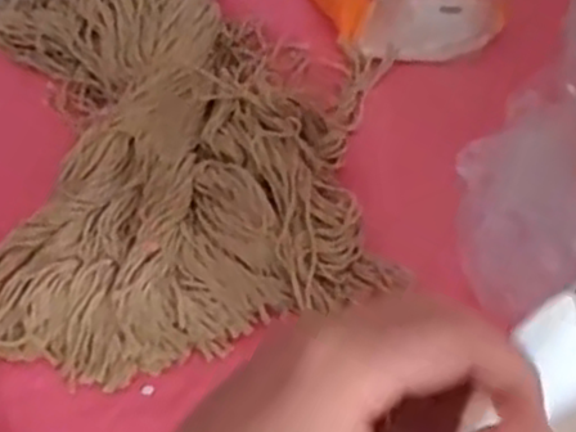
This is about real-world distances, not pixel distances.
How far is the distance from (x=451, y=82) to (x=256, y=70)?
12.3 centimetres

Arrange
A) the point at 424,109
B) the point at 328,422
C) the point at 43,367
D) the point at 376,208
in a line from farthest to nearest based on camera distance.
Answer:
1. the point at 424,109
2. the point at 376,208
3. the point at 43,367
4. the point at 328,422

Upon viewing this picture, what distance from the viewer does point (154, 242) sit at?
463mm

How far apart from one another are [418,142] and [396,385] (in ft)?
1.051

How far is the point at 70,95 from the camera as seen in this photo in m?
0.593

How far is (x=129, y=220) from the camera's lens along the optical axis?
0.482 meters

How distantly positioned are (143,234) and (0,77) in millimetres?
293

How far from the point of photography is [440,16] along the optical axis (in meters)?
0.611

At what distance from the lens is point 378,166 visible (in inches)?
20.88

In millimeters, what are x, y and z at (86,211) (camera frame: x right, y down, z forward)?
(-99, -3, 479)

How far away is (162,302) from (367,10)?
0.264 m

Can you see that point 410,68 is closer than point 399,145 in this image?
No

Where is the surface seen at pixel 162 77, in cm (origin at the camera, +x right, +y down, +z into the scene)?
(-6.9, -7.8, 53.0)

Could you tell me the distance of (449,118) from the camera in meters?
0.547

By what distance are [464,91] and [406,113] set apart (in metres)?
0.039

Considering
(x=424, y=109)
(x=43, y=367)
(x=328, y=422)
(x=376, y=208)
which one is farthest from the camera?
(x=424, y=109)

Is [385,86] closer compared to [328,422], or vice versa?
[328,422]

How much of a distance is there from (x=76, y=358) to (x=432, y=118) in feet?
0.800

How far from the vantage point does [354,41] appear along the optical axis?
611 millimetres

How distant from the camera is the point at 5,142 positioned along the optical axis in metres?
0.724

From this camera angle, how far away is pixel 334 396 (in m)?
0.229

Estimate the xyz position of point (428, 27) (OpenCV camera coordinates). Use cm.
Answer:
(9.4, -12.6, 60.9)
